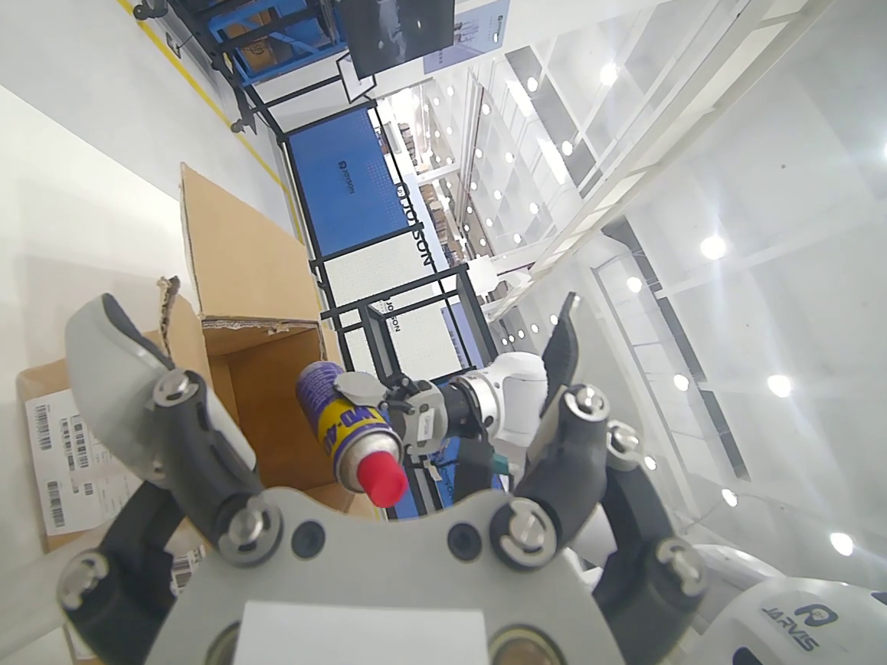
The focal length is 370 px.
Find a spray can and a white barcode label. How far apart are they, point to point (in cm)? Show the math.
Spray can: pixel (361, 444), depth ≈ 28.3 cm
White barcode label: pixel (85, 486), depth ≈ 23.5 cm
Gap across the image ≈ 18.5 cm
Depth gap = 28.3 − 23.5 = 4.8 cm
Total distance = √(gap across the image² + depth gap²) = √(18.5² + 4.8²) = 19.1 cm
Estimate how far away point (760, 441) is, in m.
4.157
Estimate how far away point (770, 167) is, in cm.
403.2
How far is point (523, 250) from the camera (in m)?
5.395
